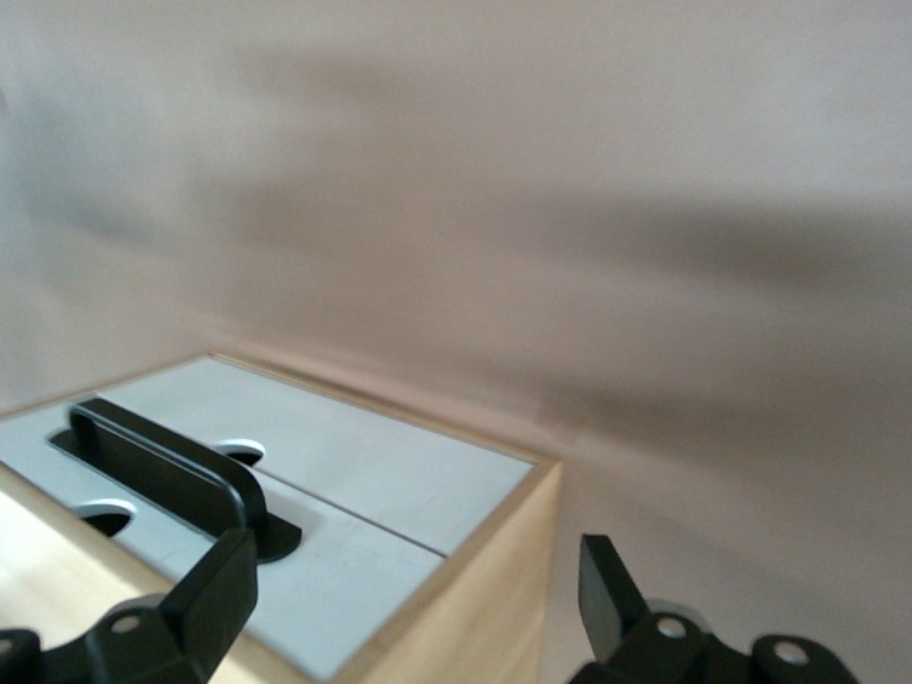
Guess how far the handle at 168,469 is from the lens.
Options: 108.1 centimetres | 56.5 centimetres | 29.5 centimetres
29.5 centimetres
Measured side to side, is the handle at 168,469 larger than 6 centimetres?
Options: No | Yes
No
